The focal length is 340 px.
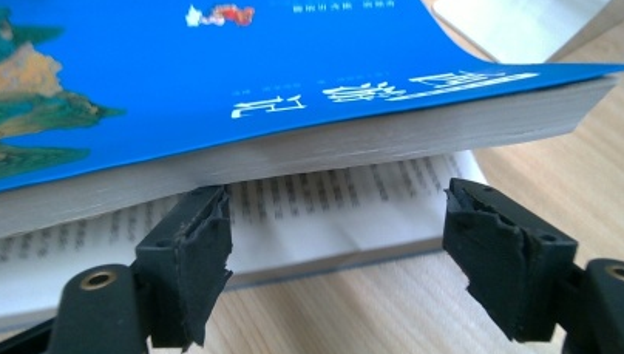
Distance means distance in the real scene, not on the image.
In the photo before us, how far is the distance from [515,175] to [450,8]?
0.130 metres

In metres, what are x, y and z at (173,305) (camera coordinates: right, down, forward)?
(-0.027, 0.025, 0.066)

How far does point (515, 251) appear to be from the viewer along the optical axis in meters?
0.069

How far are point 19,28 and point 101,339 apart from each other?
0.613 ft

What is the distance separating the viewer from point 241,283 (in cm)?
14.0

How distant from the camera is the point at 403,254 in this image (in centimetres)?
15.1

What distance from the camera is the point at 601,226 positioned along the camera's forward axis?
0.166 meters

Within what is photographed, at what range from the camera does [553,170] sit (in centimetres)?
17.9

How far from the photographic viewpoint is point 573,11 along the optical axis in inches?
9.36

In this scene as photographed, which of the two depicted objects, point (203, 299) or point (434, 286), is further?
point (434, 286)

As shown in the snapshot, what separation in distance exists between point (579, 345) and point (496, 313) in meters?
0.016

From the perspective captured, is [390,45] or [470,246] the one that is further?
[390,45]

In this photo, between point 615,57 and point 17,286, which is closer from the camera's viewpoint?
point 17,286

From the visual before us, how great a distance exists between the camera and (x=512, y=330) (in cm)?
7.1

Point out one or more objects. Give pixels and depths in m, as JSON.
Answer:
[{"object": "book", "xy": [292, 68], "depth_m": 0.166}]

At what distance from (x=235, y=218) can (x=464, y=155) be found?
121 mm

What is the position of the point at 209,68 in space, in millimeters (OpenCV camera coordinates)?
(-50, -53, 162)

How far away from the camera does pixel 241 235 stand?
5.87 inches
